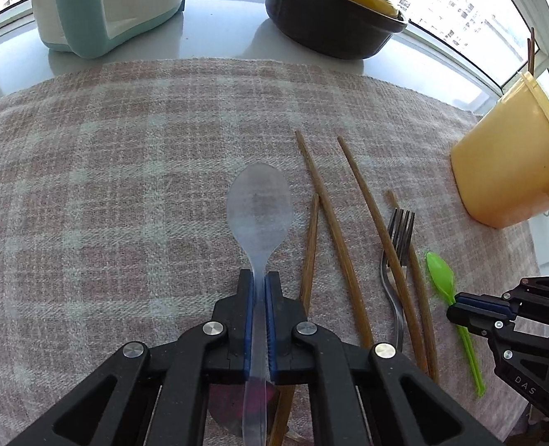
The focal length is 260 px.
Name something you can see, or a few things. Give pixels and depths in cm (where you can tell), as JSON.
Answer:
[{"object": "clear plastic spoon", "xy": [260, 205]}, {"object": "pink checked cloth", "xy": [89, 201], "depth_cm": 11.3}, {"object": "green spoon", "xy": [441, 273], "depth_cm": 16.0}]

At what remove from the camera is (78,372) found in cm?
8.3

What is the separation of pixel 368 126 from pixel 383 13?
0.414ft

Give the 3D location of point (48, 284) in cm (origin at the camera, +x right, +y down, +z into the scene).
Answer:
(-11.8, 3.5, 9.2)

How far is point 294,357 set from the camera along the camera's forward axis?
0.229 feet

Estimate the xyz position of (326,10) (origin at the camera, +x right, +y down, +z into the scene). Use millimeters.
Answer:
(52, -190, 168)

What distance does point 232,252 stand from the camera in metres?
0.129

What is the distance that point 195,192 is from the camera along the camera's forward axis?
0.134 metres

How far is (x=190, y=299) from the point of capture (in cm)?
11.5

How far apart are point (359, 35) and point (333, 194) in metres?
0.175

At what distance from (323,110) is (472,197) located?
0.173m

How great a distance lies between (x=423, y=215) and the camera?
0.598ft

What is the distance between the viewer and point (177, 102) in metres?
0.150

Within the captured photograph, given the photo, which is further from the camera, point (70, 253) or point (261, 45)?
point (261, 45)

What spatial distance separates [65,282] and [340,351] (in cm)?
13.1

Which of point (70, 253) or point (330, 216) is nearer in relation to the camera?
point (70, 253)

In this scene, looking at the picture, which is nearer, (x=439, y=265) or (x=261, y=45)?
(x=439, y=265)

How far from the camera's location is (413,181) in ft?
0.627
